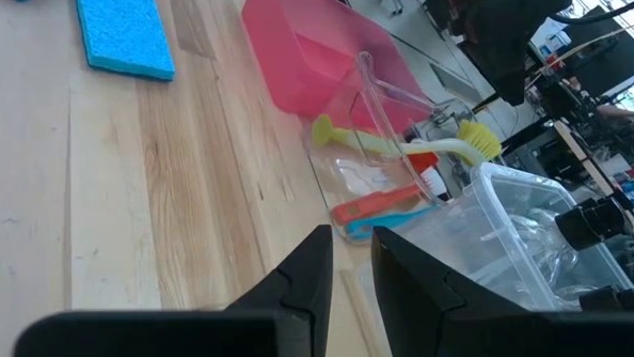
| true distance the surface at <48, 104> to the surface at <258, 29> | 26 cm |
| depth reading for the surface at <612, 83> | 280 cm |
| depth reading for the surface at <258, 29> | 42 cm |
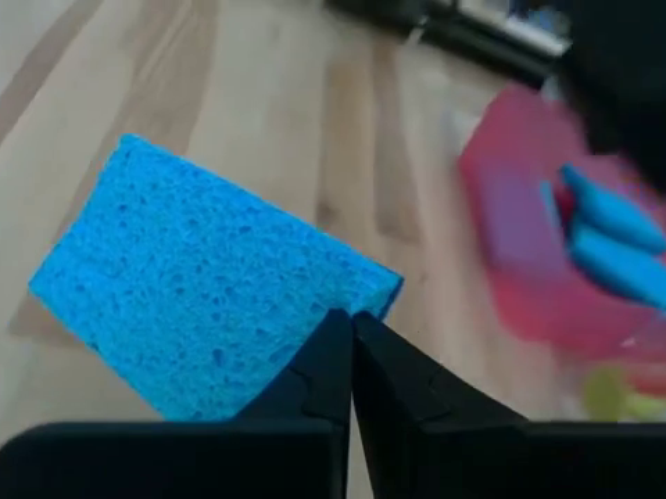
| true distance the surface at <18, 40> to the surface at <408, 291> | 31 cm |
| depth reading for the surface at <326, 20> | 47 cm |
| depth reading for the surface at <613, 261> | 38 cm |
